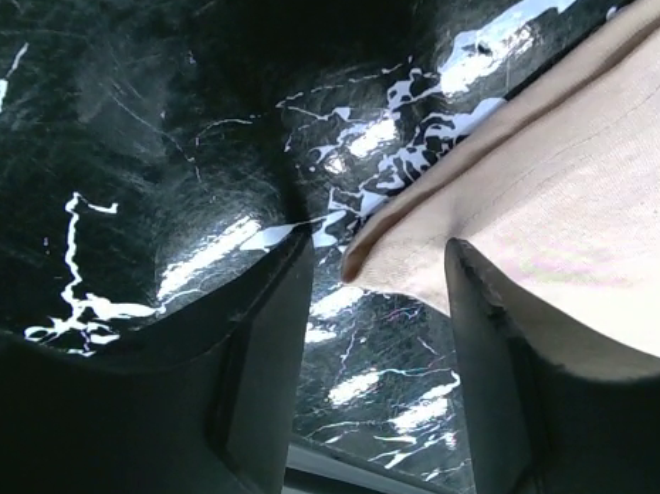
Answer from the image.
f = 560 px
Question for the scene: gripper goes 3 centimetres ahead in its facing direction — is the tan cloth at pixel <653, 189> still beyond it? (Y/N)
N
Which way should I jog the tool to line it up with the tan cloth at pixel <653, 189>, left or right?
Right
